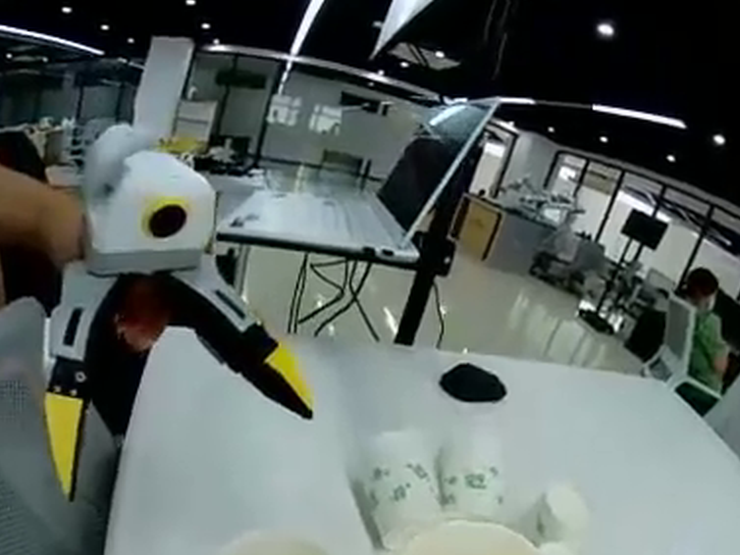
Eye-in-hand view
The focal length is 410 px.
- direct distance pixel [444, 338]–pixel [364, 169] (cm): 418.1
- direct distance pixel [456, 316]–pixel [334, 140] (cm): 399.1
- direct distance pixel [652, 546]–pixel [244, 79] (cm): 648.0
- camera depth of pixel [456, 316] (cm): 295.8
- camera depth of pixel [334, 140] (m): 5.962
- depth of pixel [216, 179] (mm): 1747
